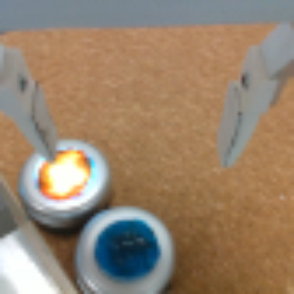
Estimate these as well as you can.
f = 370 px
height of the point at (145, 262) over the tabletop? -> approx. 4.0 cm
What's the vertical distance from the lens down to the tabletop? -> approx. 28.6 cm
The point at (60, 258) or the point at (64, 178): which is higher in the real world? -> the point at (64, 178)
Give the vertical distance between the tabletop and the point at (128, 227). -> approx. 4.2 cm
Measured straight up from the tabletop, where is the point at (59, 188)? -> approx. 3.9 cm
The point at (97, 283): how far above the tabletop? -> approx. 3.9 cm
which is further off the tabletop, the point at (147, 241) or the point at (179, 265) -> the point at (147, 241)
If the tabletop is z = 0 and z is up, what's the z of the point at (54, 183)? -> approx. 4.0 cm
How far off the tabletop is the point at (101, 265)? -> approx. 4.3 cm
